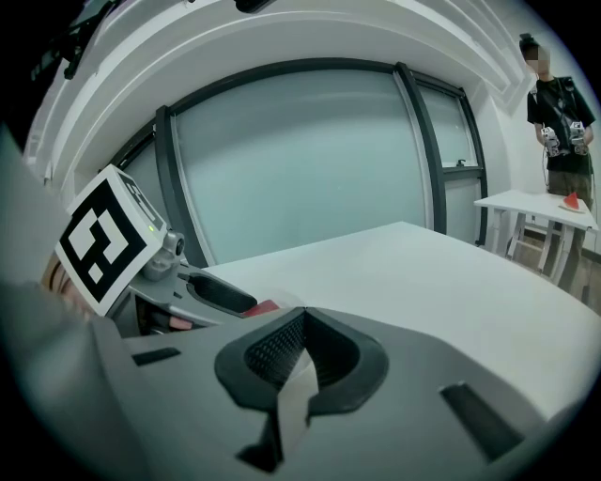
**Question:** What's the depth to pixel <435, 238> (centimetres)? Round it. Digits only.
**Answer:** 27

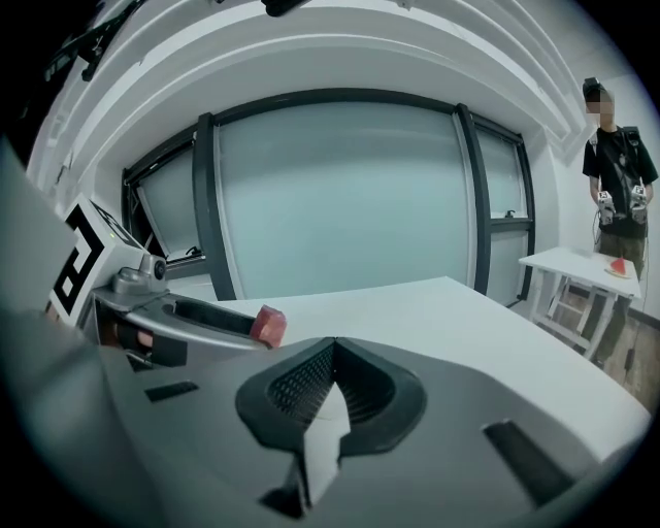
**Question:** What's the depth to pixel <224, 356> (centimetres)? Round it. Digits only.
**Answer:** 8

